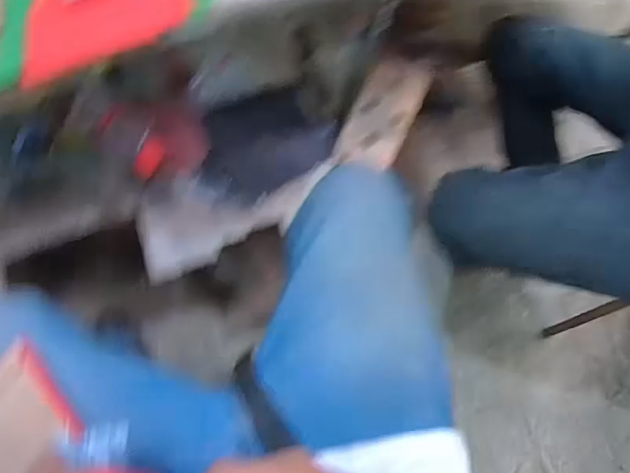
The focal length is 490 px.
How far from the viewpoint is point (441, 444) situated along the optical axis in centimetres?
37.5

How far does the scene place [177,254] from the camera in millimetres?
674

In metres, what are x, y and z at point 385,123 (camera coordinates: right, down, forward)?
(0.108, -0.183, 0.760)

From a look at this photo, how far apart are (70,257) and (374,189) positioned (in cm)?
84.2

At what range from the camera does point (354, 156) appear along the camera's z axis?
29.89 inches

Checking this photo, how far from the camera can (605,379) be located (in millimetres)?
1015

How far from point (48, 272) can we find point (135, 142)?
55.1 centimetres

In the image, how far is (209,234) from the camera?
2.228 ft

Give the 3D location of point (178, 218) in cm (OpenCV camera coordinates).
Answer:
(-19.6, -2.9, 67.9)

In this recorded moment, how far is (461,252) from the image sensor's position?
1.920 ft

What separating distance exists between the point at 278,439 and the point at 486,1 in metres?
0.855

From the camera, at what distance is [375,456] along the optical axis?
0.360 metres

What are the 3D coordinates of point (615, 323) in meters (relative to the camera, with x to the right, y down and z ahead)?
(0.748, 0.202, 1.040)

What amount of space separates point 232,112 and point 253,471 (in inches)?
22.64

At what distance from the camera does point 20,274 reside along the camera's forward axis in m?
1.016

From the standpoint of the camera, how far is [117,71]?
67.3 centimetres
